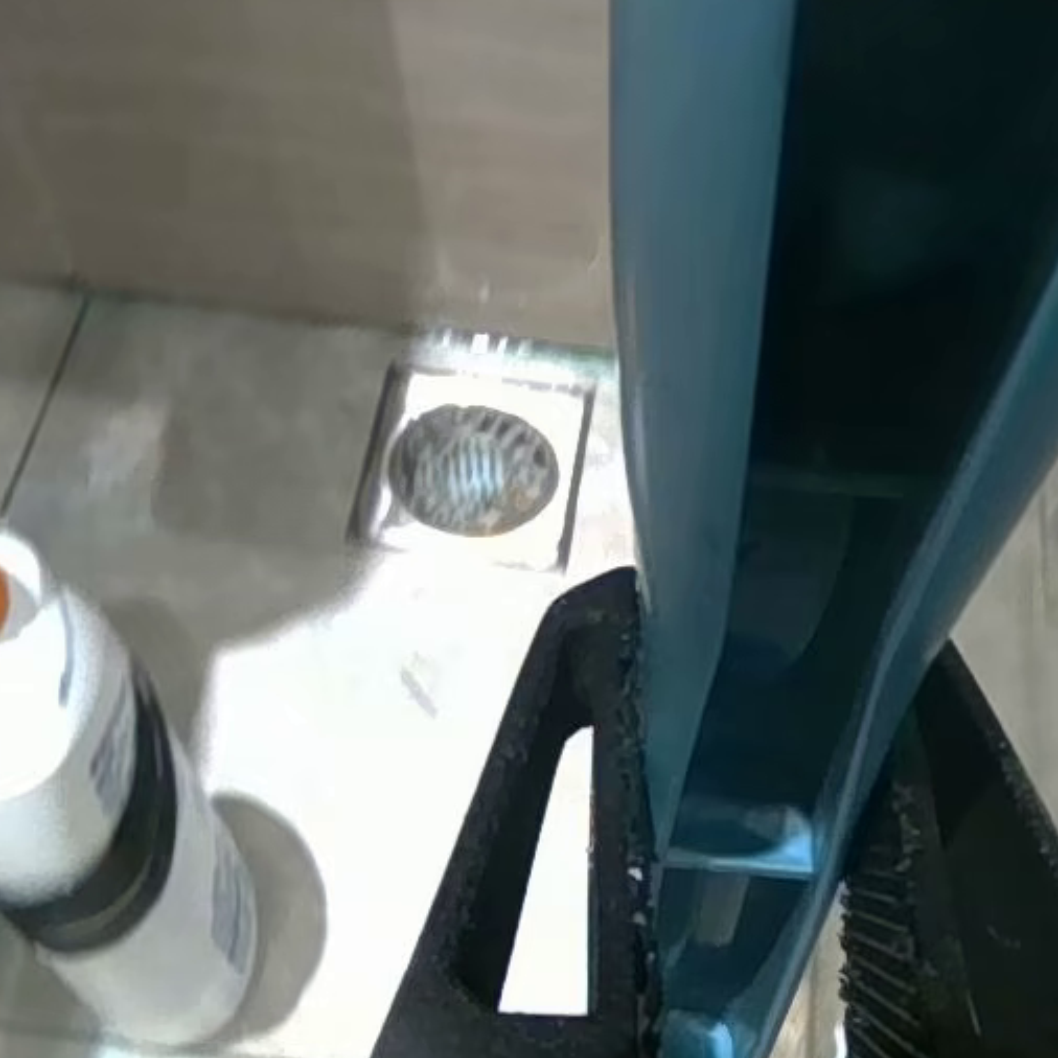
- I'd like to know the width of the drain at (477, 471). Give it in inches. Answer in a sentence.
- The drain at (477, 471) measures 3.2 inches across.
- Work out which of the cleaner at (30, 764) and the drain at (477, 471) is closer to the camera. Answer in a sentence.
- From the camera's viewpoint, the closer of the cleaner at (30, 764) and the drain at (477, 471) is the cleaner.
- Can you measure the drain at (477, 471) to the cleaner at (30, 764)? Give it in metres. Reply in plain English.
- Straight-line distance, the drain at (477, 471) to the cleaner at (30, 764): 0.348 metres.
